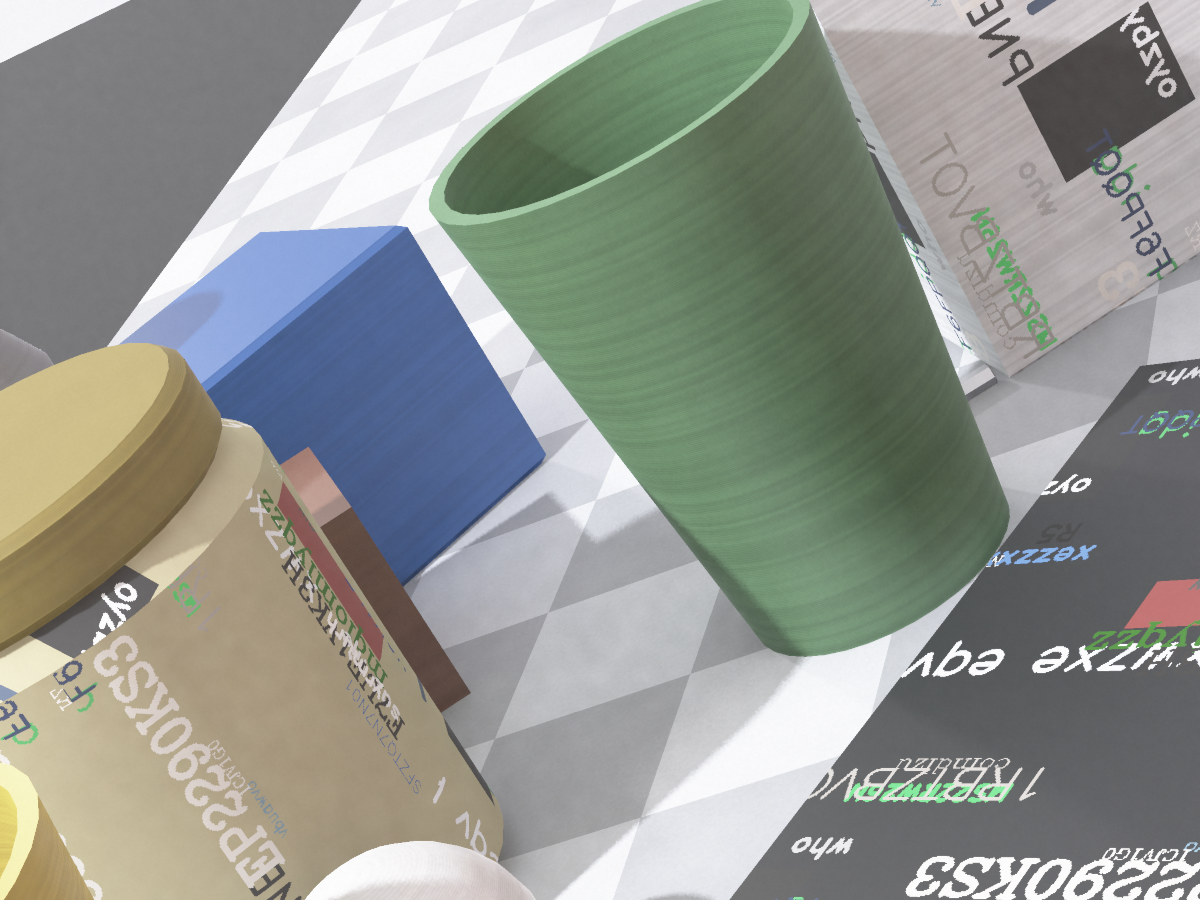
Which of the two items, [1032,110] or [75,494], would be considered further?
[1032,110]

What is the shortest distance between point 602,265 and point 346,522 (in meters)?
0.106

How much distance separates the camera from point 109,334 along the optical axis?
12.221ft

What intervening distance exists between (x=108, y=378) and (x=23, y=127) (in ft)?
15.313

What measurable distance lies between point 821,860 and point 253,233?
1.720 feet

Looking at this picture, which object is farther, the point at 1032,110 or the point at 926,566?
the point at 1032,110

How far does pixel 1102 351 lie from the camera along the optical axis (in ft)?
1.875

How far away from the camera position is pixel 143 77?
4.904m

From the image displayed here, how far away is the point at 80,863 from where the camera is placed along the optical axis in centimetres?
46.9

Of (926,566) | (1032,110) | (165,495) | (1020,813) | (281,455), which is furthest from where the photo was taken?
(281,455)

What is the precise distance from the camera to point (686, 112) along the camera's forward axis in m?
0.541

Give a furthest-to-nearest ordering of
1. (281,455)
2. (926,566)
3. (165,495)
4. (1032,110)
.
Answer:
(281,455)
(1032,110)
(926,566)
(165,495)

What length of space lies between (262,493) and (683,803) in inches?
3.48

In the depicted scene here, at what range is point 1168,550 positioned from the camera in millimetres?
478

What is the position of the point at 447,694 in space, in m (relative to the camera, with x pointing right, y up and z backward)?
(-0.029, -0.047, -0.584)

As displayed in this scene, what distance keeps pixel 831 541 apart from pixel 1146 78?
4.82 inches

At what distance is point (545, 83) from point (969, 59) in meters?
0.081

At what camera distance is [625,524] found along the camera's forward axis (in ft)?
2.019

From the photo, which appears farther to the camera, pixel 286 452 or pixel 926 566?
pixel 286 452

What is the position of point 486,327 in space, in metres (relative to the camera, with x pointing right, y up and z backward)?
(-0.028, 0.030, -0.759)

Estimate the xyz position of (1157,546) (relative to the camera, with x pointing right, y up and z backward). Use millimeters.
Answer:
(88, -15, -481)

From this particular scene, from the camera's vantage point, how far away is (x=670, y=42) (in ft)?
1.758

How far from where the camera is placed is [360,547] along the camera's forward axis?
0.572 m
